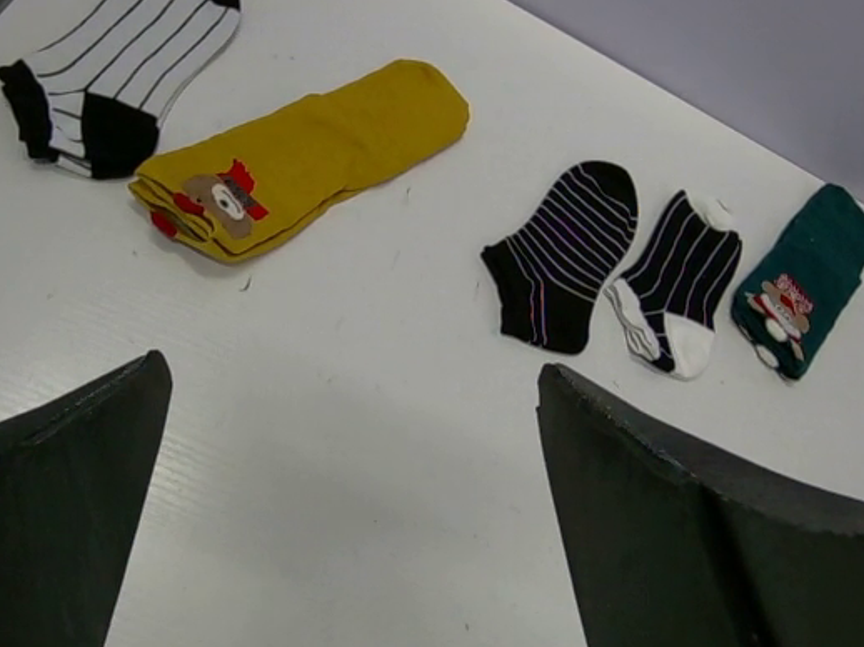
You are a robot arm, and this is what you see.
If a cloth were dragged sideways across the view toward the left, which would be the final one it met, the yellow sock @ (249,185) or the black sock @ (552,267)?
The yellow sock

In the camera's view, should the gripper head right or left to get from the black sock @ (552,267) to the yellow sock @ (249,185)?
Left

